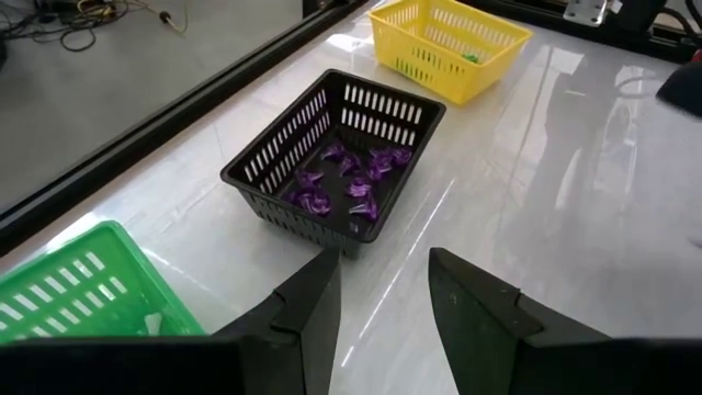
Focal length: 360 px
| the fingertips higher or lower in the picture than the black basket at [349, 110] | lower |
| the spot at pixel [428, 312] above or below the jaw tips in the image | below |
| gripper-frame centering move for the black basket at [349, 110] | left: 1.6 cm / up: 2.1 cm |
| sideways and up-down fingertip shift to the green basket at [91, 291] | left: 16.6 cm / down: 6.6 cm |
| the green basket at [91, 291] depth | 20.9 cm |
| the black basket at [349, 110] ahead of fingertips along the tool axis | 24.4 cm |
